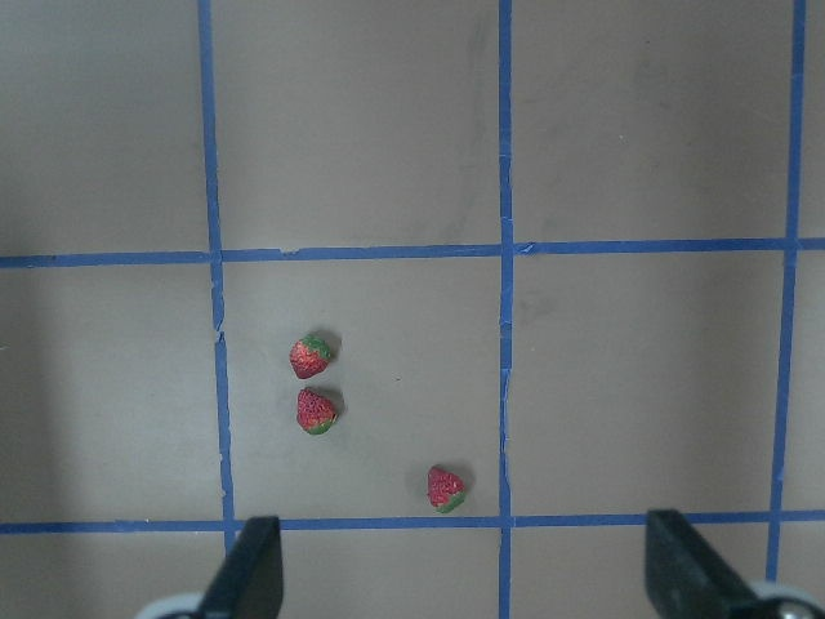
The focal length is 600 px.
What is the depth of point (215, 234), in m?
0.500
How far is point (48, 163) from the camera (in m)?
0.494
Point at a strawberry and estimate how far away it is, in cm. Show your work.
Location: (445, 486)
Edges: (446, 471), (446, 512)
Apparent size = 512 − 471 = 41 px
Physical size ≈ 3.3 cm
Distance = focal length × physical size / apparent size = 600 × 3.3 / 41 = 48.3 cm
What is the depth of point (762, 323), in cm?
50.4
